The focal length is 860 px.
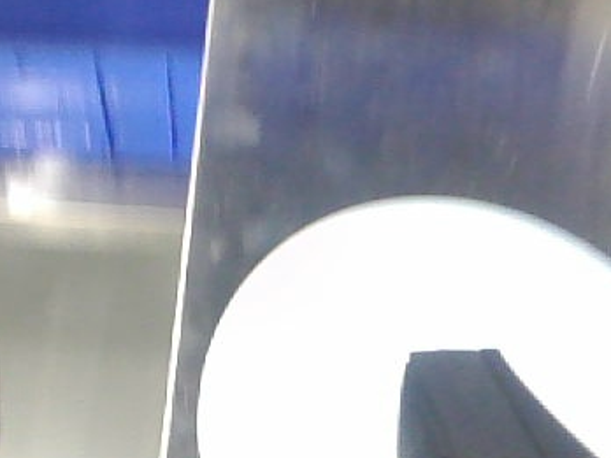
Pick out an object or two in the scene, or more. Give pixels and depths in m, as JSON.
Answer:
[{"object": "floor", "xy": [55, 392], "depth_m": 1.175}, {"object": "blue bin", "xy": [20, 6], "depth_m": 0.980}]

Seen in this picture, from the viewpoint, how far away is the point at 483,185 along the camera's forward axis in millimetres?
404

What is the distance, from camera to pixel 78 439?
1.143 meters

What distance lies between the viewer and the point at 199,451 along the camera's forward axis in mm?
331

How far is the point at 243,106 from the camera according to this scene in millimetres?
412

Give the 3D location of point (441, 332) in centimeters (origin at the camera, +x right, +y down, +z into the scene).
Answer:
(5.4, 4.1, 36.4)

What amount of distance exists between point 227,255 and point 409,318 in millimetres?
80

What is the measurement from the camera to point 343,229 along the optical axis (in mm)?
368

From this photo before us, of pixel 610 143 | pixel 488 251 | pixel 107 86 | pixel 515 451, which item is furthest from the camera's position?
pixel 107 86

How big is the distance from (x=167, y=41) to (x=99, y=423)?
52.4 centimetres

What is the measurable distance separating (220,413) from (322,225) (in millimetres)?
95

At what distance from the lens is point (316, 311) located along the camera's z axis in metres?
0.365

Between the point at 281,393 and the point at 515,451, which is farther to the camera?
the point at 281,393

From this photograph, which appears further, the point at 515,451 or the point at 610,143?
the point at 610,143

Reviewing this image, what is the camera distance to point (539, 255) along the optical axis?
1.233ft

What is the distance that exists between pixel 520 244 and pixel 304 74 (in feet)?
0.424

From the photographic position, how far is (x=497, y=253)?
1.233 ft

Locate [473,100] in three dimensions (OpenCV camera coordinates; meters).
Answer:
(0.078, -0.061, 0.426)
